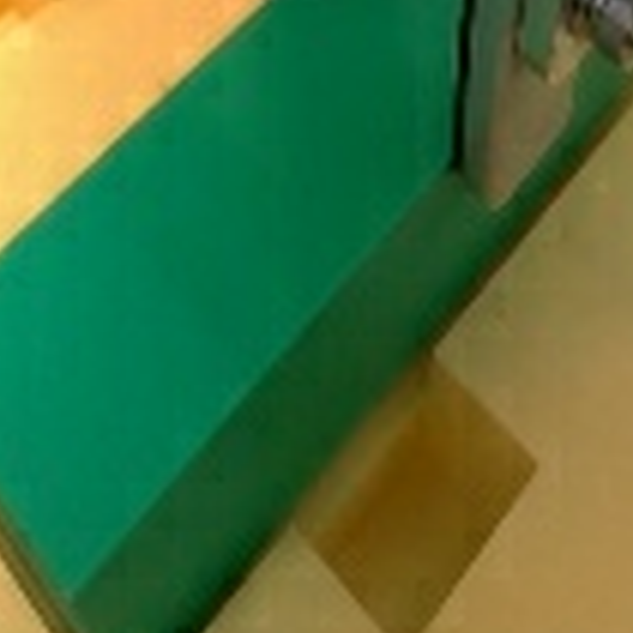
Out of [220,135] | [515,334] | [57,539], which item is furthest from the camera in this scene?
[515,334]

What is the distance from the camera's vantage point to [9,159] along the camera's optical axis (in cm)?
19.1

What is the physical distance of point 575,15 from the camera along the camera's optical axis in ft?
0.360

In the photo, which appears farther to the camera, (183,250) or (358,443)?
(358,443)

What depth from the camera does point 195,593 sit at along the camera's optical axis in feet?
0.441

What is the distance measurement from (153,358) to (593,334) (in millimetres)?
79

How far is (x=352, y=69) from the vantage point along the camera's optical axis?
13.7 cm

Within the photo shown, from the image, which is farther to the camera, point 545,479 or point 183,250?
point 545,479

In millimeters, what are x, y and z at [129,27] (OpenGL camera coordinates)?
(-41, 48, -208)

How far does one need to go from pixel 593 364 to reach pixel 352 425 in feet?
0.138

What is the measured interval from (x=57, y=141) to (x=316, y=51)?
0.076 metres

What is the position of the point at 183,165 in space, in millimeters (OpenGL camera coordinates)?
(-18, 16, -131)

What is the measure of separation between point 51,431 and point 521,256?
0.088 meters

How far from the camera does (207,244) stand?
0.411ft

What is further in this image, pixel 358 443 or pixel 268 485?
pixel 358 443

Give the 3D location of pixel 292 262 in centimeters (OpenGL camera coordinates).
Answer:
(-0.3, 0.5, -12.4)

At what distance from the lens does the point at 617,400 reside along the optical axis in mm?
153

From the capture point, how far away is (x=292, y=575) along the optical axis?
142mm

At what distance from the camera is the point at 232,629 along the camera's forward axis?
138 millimetres

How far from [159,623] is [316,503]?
0.034m

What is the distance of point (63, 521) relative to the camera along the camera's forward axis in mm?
110

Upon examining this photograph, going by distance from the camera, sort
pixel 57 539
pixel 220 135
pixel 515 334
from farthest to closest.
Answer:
pixel 515 334 > pixel 220 135 > pixel 57 539
